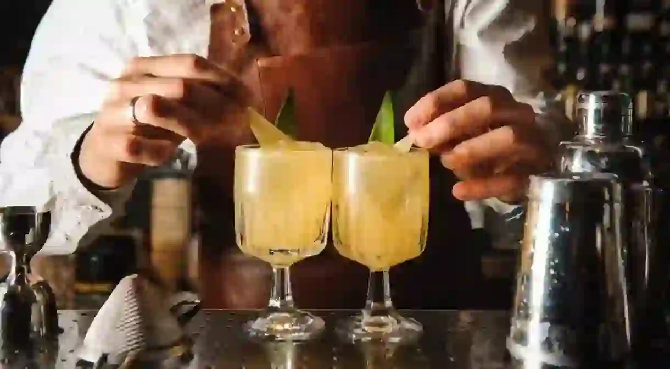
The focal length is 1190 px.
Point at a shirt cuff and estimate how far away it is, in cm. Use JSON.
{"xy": [74, 194], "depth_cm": 102.6}
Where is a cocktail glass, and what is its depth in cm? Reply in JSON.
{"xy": [283, 224], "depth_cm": 91.4}
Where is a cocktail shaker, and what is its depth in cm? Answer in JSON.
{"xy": [606, 139], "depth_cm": 88.5}
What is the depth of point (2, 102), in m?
1.024
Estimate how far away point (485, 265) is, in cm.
103.3
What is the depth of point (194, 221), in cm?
102.8
